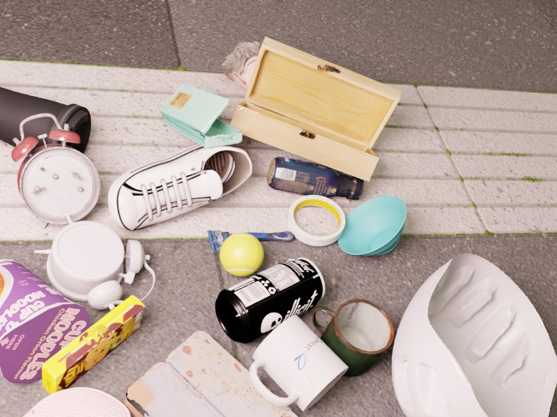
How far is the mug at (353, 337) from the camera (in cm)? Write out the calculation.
Opposite edges: (320, 305), (365, 371)
Actual size ≈ 11.2 cm
Size in pixels = √((365 - 320)² + (371 - 305)²) = 80 px
Focal length ≈ 640 px
Distance from the camera = focal length × actual size / size in pixels = 640 × 11.2 / 80 = 89.6 cm
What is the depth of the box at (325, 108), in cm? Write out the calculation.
Opposite edges: (235, 78), (379, 135)
Actual size ≈ 26.7 cm
Size in pixels = √((379 - 235)² + (135 - 78)²) = 155 px
Distance from the camera = focal length × actual size / size in pixels = 640 × 26.7 / 155 = 110.2 cm
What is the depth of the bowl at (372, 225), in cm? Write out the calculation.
Opposite edges: (340, 248), (404, 203)
Actual size ≈ 12.6 cm
Size in pixels = √((404 - 340)² + (248 - 203)²) = 78 px
Distance from the camera = focal length × actual size / size in pixels = 640 × 12.6 / 78 = 103.4 cm
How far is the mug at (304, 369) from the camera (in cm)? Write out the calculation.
Opposite edges: (263, 339), (321, 397)
Actual size ≈ 10.8 cm
Size in pixels = √((321 - 263)² + (397 - 339)²) = 82 px
Distance from the camera = focal length × actual size / size in pixels = 640 × 10.8 / 82 = 84.3 cm
